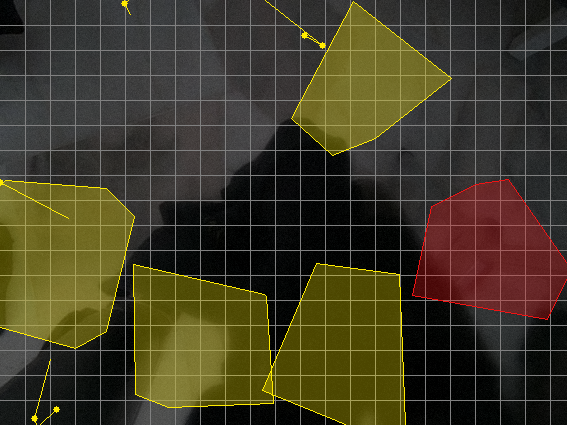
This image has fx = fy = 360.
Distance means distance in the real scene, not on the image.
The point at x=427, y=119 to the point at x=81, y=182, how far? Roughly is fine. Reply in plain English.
That's roughly 674 mm.
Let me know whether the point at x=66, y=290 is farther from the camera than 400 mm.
yep
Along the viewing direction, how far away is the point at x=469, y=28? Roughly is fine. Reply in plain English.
It's 768 mm away.
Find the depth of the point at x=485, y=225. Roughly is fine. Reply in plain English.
It's 380 mm away.
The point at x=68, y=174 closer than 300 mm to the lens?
nope
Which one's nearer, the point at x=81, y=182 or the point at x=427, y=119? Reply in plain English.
I'd say the point at x=81, y=182.
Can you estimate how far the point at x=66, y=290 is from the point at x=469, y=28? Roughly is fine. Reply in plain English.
Looks like 947 mm.
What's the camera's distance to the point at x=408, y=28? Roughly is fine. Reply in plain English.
731 mm or so.
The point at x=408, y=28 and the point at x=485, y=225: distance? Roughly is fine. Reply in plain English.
About 523 mm apart.
